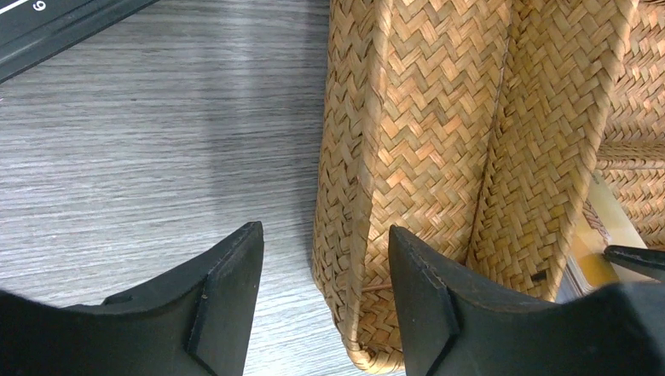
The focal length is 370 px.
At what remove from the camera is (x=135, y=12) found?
0.420 feet

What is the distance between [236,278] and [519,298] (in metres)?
0.074

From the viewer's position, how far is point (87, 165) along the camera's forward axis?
14.7 centimetres

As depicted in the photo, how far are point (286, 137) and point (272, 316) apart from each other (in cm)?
9.6

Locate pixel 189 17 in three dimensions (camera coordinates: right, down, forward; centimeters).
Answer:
(-5.6, -6.7, 14.4)

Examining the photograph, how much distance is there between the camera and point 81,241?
0.508ft

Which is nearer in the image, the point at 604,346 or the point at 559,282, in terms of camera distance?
the point at 604,346

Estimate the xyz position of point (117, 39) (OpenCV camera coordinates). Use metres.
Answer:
(-0.082, -0.056, 0.138)

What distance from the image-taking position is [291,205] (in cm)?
18.1

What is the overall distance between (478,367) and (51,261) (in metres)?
0.170

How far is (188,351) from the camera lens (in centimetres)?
7.3

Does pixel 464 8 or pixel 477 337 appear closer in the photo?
pixel 477 337

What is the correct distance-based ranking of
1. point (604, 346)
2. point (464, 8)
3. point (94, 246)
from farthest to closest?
point (464, 8) > point (94, 246) > point (604, 346)

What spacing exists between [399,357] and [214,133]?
0.419 ft

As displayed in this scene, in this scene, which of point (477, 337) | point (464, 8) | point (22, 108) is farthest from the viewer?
point (464, 8)

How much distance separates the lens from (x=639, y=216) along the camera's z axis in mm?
266

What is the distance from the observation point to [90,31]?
0.120m

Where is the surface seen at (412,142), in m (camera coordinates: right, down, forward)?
(0.042, -0.024, 0.192)

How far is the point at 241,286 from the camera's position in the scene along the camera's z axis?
114 millimetres

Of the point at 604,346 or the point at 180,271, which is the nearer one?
the point at 604,346

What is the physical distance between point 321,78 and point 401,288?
0.325 feet

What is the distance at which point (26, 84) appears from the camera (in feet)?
0.437

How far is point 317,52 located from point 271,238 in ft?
0.298
